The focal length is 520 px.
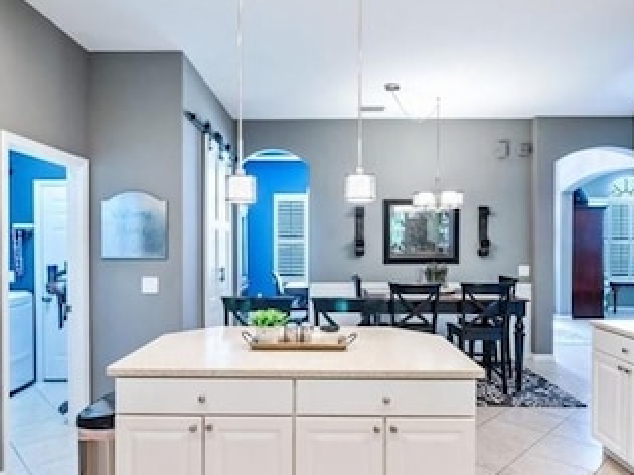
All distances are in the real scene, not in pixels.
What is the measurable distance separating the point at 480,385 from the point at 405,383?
318 centimetres

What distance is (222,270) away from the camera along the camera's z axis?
521 cm

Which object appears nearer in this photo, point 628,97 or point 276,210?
point 628,97

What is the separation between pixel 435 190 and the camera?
20.6ft

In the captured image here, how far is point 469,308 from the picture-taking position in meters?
4.61

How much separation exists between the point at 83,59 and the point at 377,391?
3.35 m

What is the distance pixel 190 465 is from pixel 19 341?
349 cm

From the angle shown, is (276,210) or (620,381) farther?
(276,210)

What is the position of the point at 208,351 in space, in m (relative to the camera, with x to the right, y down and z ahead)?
(-0.50, 0.53, 2.39)

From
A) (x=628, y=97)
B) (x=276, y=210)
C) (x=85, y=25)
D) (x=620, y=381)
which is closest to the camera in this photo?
(x=620, y=381)

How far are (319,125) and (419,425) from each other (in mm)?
4744

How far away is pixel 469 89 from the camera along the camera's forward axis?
5.00 m

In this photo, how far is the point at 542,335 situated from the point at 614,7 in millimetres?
3858

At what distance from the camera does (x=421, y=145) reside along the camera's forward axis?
20.6 ft

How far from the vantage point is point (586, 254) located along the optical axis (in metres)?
9.36

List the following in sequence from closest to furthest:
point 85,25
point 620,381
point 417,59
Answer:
point 620,381, point 85,25, point 417,59

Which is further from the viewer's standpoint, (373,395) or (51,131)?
(51,131)

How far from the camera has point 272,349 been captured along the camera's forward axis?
2.40 m

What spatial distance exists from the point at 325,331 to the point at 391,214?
3808 millimetres

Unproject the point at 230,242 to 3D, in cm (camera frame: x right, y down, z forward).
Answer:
(-95, 6, 574)

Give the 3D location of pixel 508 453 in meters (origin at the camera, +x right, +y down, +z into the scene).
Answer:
(1.24, 1.41, 3.33)

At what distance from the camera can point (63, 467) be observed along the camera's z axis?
123 inches

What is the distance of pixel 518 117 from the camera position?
6.15 meters
